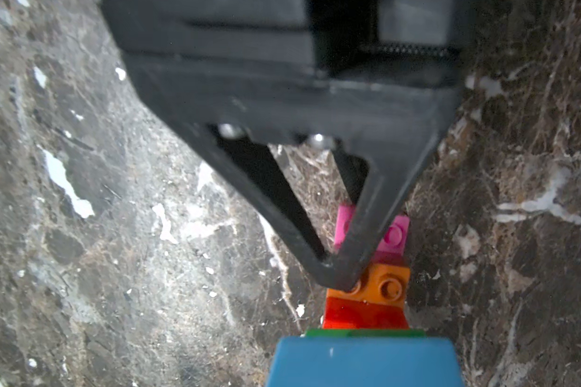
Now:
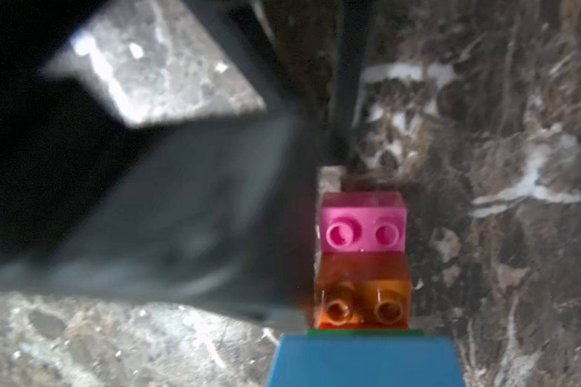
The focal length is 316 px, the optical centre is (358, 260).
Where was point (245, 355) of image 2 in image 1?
[257, 316]
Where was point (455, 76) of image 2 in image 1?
[502, 92]
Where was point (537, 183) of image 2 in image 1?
[554, 201]
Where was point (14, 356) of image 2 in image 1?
[18, 274]
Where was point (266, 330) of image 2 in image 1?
[284, 294]
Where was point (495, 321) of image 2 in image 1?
[499, 324]
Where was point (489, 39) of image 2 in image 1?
[534, 67]
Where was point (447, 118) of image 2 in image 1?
[488, 126]
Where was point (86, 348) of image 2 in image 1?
[97, 279]
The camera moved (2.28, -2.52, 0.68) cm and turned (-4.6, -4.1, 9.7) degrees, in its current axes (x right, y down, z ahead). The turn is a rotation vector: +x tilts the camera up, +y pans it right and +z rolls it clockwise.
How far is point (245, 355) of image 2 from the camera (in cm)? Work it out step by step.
Same point in image 1: (257, 316)
Lens distortion: small, but non-square pixels can throw off triangulation
Depth by eye ≈ 16.8 cm
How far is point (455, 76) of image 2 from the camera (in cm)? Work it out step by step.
Same point in image 1: (502, 92)
Lens distortion: small, but non-square pixels can throw off triangulation
Depth by eye ≈ 12.6 cm
